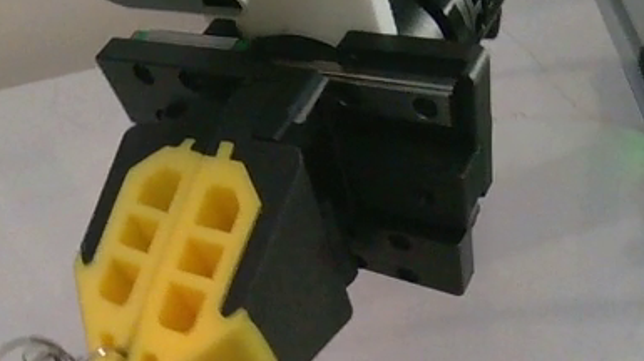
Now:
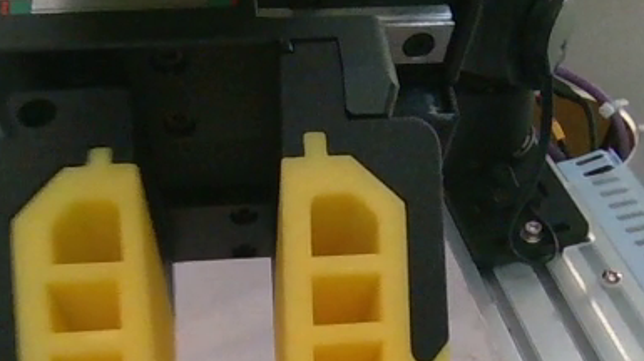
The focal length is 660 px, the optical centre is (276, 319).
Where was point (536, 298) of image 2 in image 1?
out of view
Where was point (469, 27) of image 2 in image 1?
moved
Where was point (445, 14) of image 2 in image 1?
moved
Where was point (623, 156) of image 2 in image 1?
out of view
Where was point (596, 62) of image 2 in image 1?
out of view
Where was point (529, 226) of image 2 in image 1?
out of view
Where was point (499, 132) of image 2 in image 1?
out of view
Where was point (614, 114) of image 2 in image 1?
out of view
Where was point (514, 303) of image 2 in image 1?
out of view
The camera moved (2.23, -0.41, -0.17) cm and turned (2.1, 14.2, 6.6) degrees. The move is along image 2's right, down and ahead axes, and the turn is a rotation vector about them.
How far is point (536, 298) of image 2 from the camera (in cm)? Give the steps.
In image 1: out of view, so can't triangulate
Depth by eye ~ 36.8 cm
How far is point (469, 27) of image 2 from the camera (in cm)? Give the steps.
In image 1: it moved, so can't triangulate
Depth by eye ~ 12.5 cm
